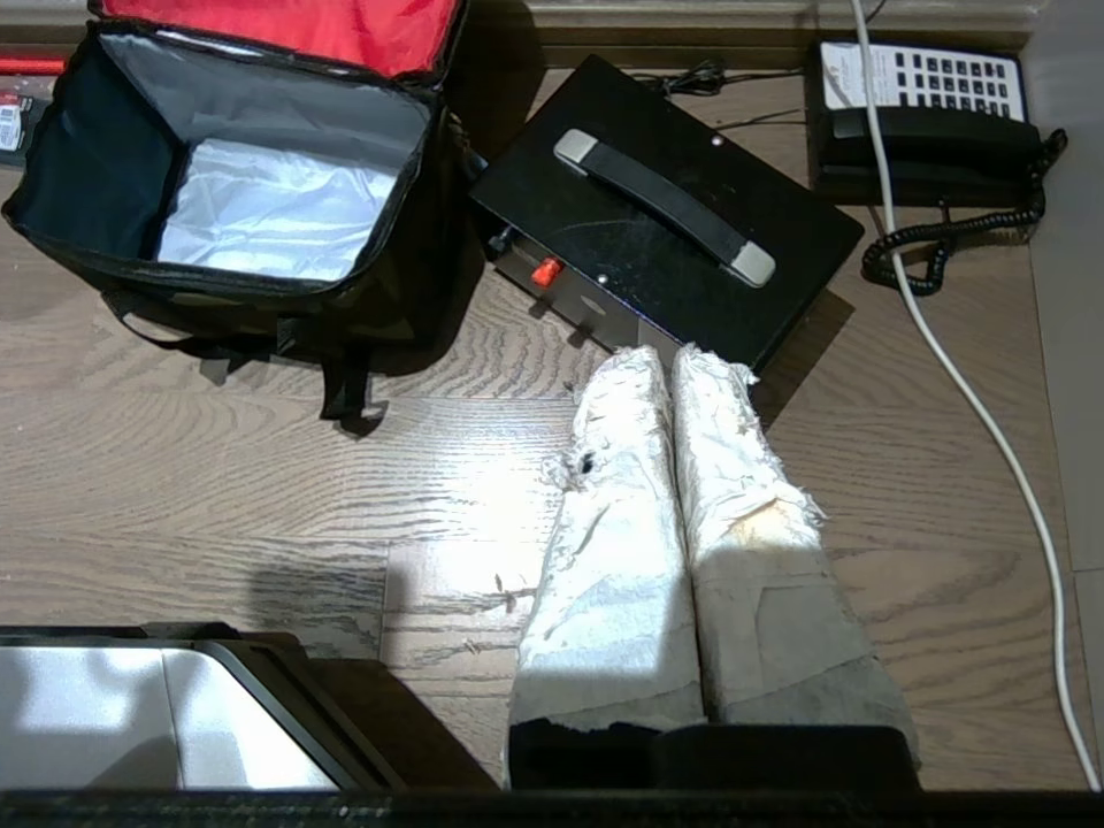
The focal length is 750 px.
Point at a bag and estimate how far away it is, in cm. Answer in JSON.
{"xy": [238, 191], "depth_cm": 75.0}
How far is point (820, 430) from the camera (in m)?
0.69
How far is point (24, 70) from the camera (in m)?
0.79
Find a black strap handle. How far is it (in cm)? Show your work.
Location: (581, 151)
Edge pixels: (564, 135), (771, 274)
Apparent span = sqrt((771 - 564)^2 + (274 - 135)^2) = 249 px
Actual span ≈ 20.1 cm
Depth = focal length * actual span / apparent span = 750 * 20.1 / 249 = 60.5 cm
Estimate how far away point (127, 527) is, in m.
0.67
